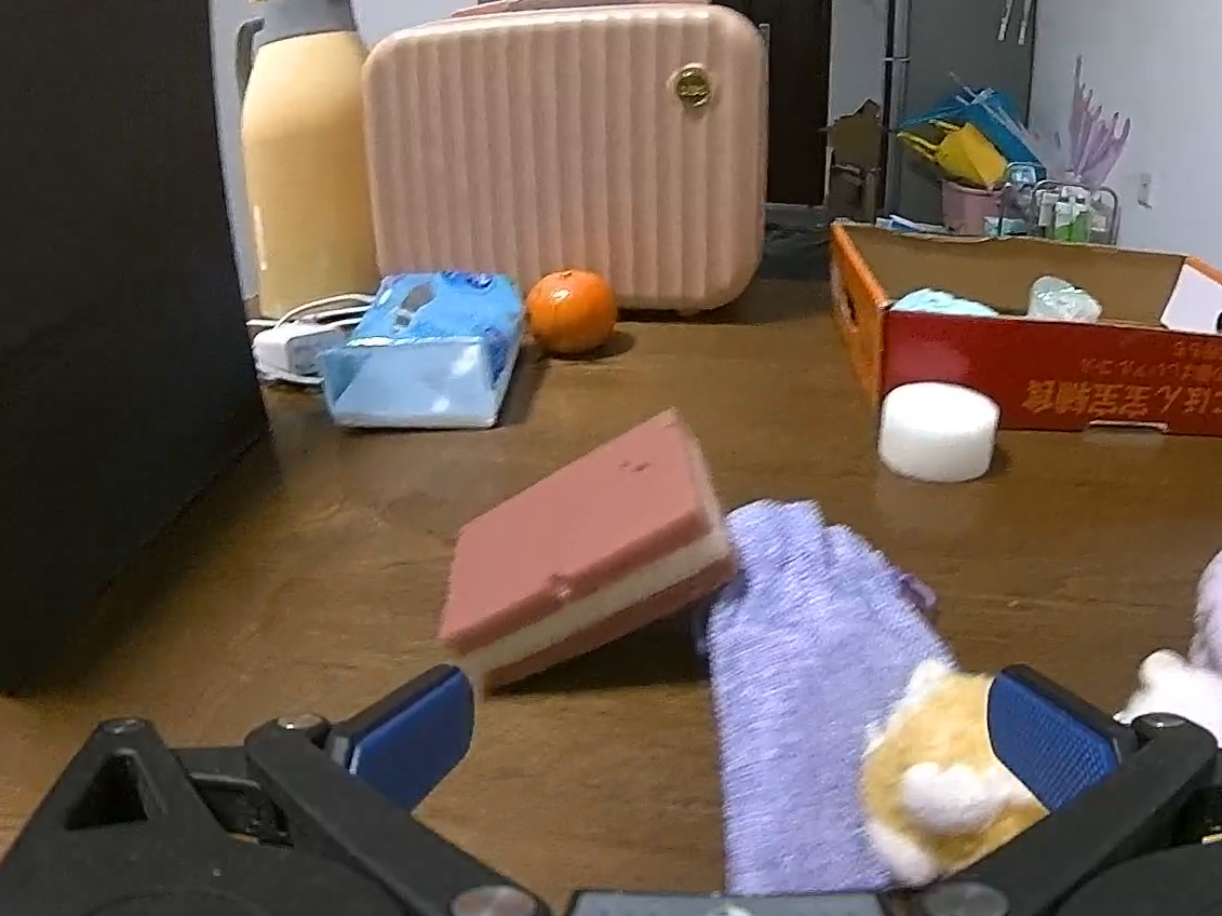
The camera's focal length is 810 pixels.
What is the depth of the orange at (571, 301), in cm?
56.4
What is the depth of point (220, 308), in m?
0.38
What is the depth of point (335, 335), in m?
0.52
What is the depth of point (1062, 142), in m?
2.41
